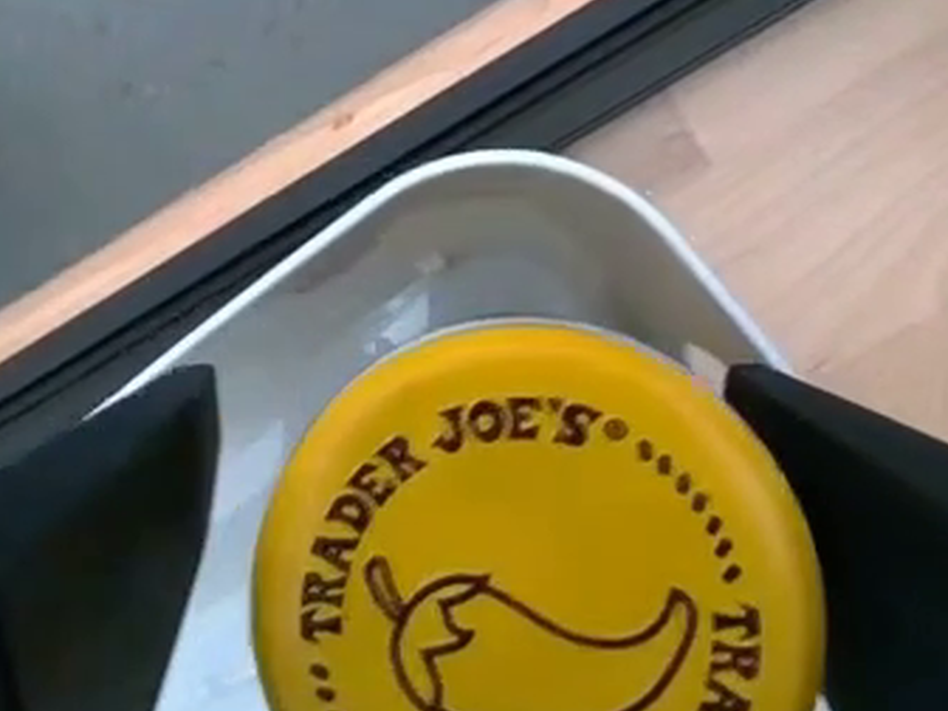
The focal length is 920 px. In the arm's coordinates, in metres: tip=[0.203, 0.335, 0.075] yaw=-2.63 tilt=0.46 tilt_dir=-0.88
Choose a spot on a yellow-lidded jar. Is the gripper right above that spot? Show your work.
Yellow-lidded jar: pixel (534, 543)
Where the gripper would land: (467, 419)
Error right in the image ≈ 0.006 m
Error up in the image ≈ -0.008 m
Image right, in the arm's axes = (cos(yaw), sin(yaw)) = (cos(-2.63), sin(-2.63)) = (-0.872, -0.490)
Image up, in the arm's axes = (-sin(yaw), cos(yaw)) = (0.490, -0.872)
Move = error right × image right + error up × image up = 0.006 × (-0.872, -0.490) + (-0.008) × (0.490, -0.872) = (-0.009, 0.004) m
Goal = tip + move = (0.203, 0.335) + (-0.009, 0.004) = (0.194, 0.339) m
Distance to move = √((-0.009)² + 0.004²) = 0.010 m
Lined up (within 0.02 m)? 0.010 < 0.02, so yes
